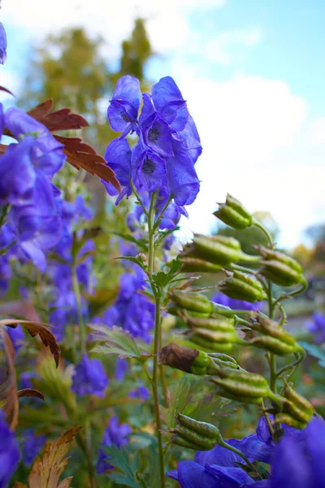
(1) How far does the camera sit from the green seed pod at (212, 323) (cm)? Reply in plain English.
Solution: The green seed pod at (212, 323) has a depth from the camera of 21.3 cm.
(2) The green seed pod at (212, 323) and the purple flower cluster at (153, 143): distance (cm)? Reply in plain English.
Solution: Straight-line distance, the green seed pod at (212, 323) to the purple flower cluster at (153, 143): 9.2 cm.
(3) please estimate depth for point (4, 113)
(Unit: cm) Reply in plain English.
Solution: Along the camera's viewing axis, point (4, 113) is 22.1 cm out.
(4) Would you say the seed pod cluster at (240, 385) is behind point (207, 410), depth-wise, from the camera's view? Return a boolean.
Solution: False
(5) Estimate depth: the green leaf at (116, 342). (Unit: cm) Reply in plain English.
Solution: The estimated depth of the green leaf at (116, 342) from the camera is 28.5 cm.
